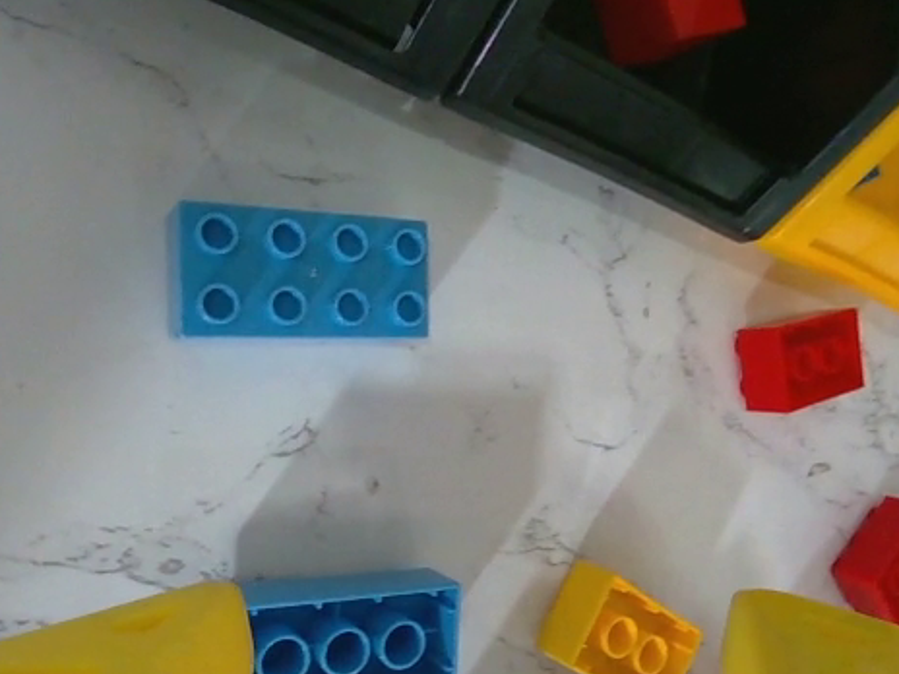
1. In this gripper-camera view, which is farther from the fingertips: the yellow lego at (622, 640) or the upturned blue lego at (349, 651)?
The yellow lego
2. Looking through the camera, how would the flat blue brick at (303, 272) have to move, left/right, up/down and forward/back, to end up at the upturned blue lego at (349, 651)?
Right by 10 mm / down by 97 mm / forward by 10 mm
